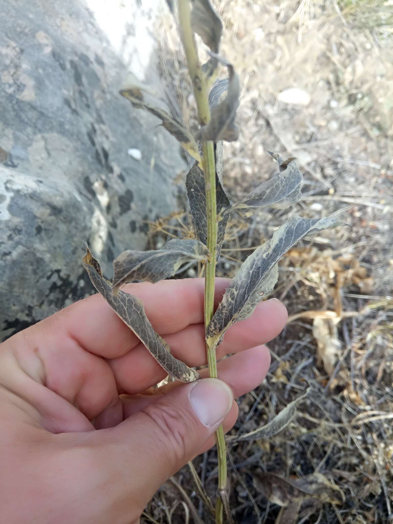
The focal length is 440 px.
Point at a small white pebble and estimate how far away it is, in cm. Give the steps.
Position in the image: (294, 96)
Endpoints: (278, 95), (310, 98)
Apparent size = √((310 - 278)² + (98 - 95)²) = 32 px
True size ≈ 3.1 cm
Distance = focal length · true size / apparent size = 440 · 3.1 / 32 = 42.6 cm
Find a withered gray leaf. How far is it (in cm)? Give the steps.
Position in the image: (137, 321)
Endpoints: (83, 258), (188, 381)
Apparent size = √((188 - 83)² + (381 - 258)²) = 162 px
True size ≈ 7.1 cm
Distance = focal length · true size / apparent size = 440 · 7.1 / 162 = 19.3 cm
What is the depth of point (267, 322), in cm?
24.5
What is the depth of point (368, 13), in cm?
44.6
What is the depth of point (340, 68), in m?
0.432
